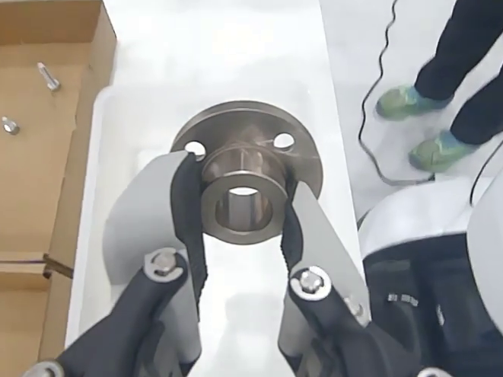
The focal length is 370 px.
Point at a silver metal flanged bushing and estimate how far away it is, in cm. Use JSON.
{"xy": [253, 147], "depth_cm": 11.5}
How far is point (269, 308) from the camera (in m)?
0.351
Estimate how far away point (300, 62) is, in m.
0.476
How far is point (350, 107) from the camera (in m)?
1.350
